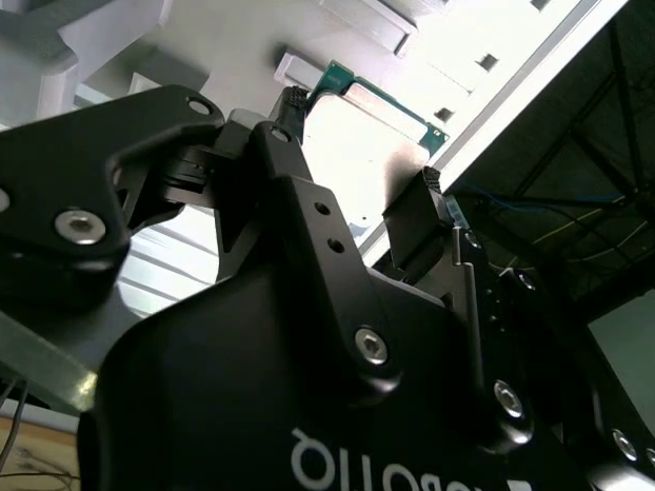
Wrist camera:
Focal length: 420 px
Which sits in front relative to the camera, the cpu at (356, 150) or pixel (354, 433)?
Answer:
pixel (354, 433)
Depth check: which is nearer the camera, pixel (349, 43) or pixel (73, 247)?
Answer:
pixel (73, 247)
In three-dimensional space, how far apart are the cpu at (356, 150) and pixel (393, 384), in centimeters?
Answer:
9
Is the camera more than 10 cm away from pixel (393, 384)? (Y/N)
Answer:
N
does pixel (604, 283) sit closer to the lens than pixel (382, 57) does
(Y/N)
Answer:
N
Give me the depth of pixel (163, 339). Answer in centimeters.
Answer:
6
What's the straight distance from pixel (354, 433) over to pixel (604, 283), in centimeters?
Answer:
167
